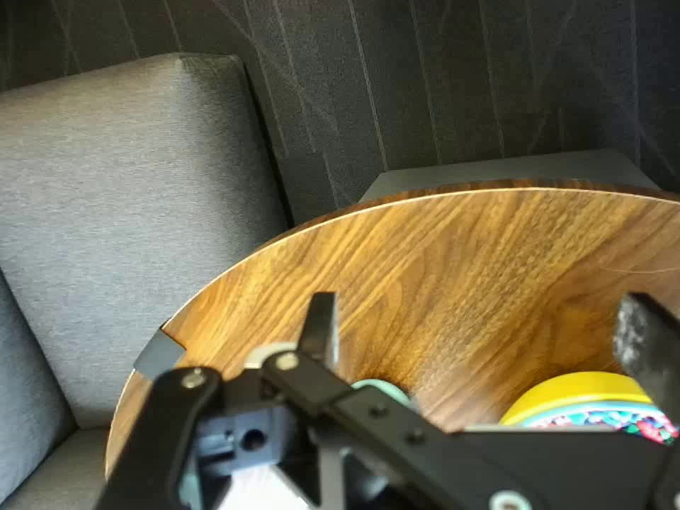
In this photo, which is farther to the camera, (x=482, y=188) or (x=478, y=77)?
(x=478, y=77)

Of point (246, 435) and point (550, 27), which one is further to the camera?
point (550, 27)

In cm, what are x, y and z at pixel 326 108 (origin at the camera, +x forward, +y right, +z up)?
(117.8, -2.8, 33.0)

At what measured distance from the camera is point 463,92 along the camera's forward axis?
1.08 metres

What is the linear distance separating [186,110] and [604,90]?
831 millimetres

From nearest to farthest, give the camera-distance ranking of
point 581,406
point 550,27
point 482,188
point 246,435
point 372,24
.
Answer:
point 246,435 < point 581,406 < point 482,188 < point 550,27 < point 372,24

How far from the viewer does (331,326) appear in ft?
0.46

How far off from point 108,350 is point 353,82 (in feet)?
2.93

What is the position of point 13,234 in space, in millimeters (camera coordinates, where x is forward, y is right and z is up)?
(1277, -762, 47)

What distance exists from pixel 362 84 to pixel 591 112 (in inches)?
19.02

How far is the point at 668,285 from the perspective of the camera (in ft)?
0.98

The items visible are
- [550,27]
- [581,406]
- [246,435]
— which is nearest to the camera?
[246,435]

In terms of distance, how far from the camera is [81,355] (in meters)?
1.38

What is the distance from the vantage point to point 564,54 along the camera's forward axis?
100.4 cm

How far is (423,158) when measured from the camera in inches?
45.57

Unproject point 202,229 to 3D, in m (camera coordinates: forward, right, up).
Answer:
(1.139, -0.294, 0.054)

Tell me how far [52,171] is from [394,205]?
1.08 m

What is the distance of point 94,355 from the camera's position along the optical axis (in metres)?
1.37

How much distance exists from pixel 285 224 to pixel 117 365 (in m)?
0.57

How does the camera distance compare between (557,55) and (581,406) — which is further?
(557,55)

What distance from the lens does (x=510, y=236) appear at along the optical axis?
1.024 ft

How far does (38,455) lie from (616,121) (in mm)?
1597

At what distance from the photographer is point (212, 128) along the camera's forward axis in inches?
42.51
